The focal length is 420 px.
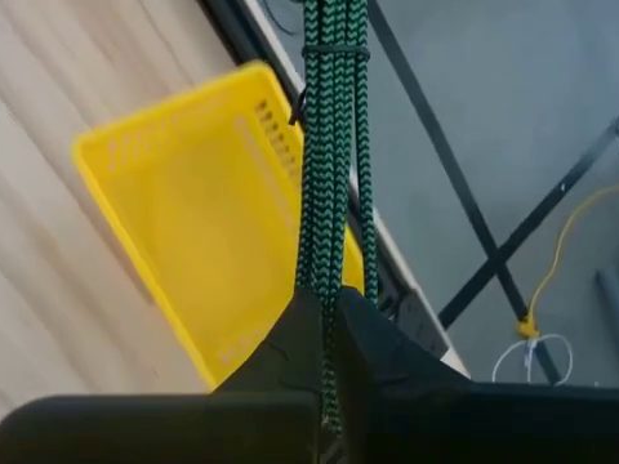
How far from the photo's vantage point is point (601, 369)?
6.613 feet

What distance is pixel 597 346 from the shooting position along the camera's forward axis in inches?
78.96

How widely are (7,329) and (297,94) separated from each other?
22.0 centimetres

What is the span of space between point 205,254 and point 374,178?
1.20 meters

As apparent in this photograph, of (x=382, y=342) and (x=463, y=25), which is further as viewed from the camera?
(x=463, y=25)

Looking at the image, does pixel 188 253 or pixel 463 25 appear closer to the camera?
pixel 188 253

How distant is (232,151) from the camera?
0.27 m

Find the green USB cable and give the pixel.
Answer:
(333, 142)

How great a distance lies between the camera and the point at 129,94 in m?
0.24

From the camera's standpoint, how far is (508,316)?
67.50 inches

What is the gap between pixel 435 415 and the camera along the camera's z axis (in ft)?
0.16

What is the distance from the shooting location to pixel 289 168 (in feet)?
0.88

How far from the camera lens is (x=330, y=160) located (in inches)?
4.23

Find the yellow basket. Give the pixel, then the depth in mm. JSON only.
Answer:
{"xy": [200, 245], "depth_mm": 257}

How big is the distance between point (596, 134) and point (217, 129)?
92.03 inches

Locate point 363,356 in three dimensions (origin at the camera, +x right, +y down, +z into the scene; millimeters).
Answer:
(9, 21, 71)

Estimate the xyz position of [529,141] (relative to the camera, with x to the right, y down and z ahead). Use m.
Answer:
(0.923, -0.383, 1.820)

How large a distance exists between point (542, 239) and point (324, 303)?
1998 millimetres

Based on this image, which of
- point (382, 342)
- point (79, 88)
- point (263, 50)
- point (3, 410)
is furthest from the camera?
point (263, 50)
